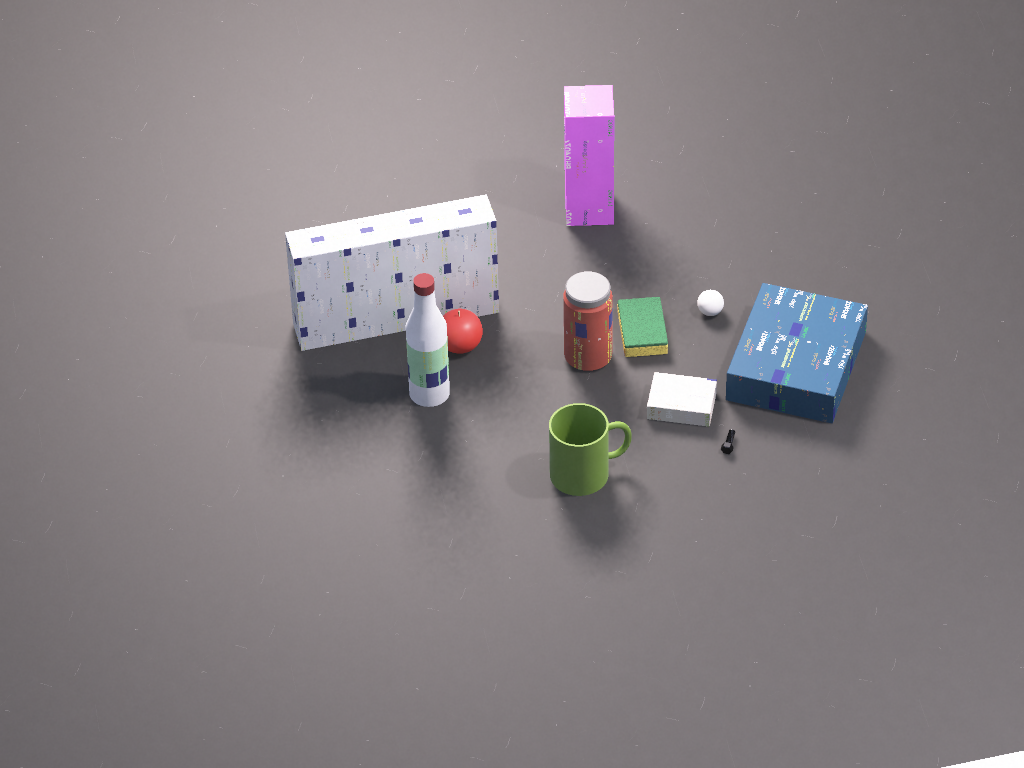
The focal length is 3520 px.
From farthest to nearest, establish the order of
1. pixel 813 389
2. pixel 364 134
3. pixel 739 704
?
pixel 364 134 > pixel 813 389 > pixel 739 704

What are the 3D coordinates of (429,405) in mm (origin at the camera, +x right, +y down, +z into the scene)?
(-122, 32, 5206)

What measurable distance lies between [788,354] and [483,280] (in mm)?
474

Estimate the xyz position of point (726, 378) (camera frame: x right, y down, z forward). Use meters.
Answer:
(0.315, -0.008, 5.172)

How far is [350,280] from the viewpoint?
5216 mm

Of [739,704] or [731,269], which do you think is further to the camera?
[731,269]

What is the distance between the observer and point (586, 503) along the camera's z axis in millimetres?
5067

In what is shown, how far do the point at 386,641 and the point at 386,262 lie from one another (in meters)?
0.62

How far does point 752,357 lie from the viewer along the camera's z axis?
17.009 feet

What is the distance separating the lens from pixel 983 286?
536.2 cm

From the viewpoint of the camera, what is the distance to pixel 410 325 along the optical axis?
5112mm

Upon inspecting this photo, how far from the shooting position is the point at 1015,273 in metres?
5.38

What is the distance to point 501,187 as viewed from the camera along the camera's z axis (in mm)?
5538

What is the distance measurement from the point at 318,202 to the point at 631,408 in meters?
0.66

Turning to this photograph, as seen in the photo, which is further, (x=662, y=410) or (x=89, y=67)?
(x=89, y=67)

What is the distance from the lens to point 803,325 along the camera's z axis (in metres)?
5.23

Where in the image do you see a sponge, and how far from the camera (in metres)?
[642, 327], 5.279 metres

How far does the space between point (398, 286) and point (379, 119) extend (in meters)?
0.49
